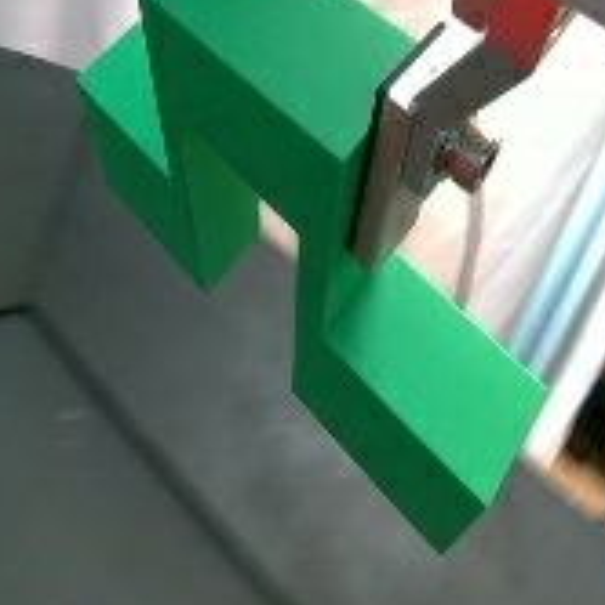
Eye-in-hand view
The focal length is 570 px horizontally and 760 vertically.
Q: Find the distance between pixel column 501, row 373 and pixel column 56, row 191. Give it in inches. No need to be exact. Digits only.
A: 22
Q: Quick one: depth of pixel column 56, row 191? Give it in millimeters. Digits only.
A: 597
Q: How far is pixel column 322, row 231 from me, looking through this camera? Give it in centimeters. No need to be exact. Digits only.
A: 12
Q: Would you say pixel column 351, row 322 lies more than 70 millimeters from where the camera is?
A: yes
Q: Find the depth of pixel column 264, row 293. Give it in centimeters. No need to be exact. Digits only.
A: 56
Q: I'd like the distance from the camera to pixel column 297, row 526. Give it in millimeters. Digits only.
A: 479
